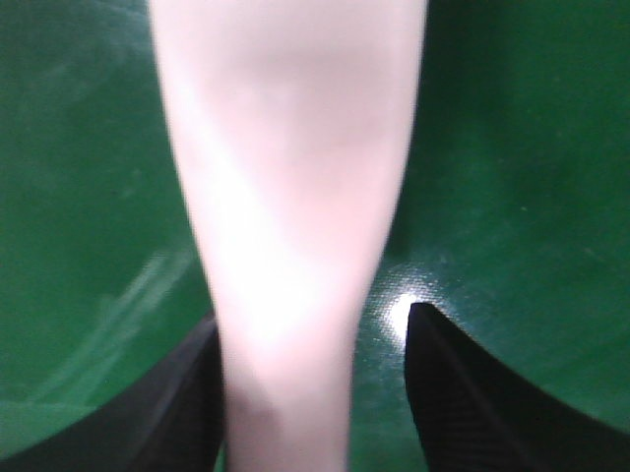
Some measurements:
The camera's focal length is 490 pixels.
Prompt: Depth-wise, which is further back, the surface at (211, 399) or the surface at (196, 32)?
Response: the surface at (211, 399)

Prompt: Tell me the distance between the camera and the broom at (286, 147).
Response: 78 mm

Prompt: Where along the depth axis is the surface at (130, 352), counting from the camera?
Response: 182 mm

